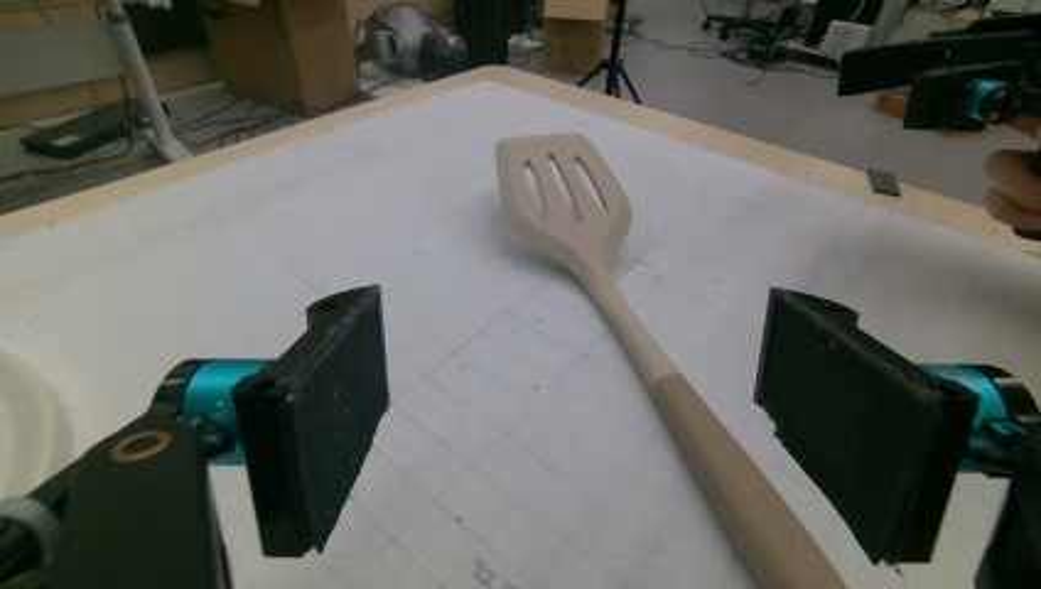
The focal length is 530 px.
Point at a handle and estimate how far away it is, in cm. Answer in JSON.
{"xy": [786, 558], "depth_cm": 17.0}
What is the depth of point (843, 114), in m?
2.354
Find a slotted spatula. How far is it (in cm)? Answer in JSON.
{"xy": [558, 200], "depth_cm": 31.5}
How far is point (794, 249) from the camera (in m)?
0.338
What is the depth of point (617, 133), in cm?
47.1
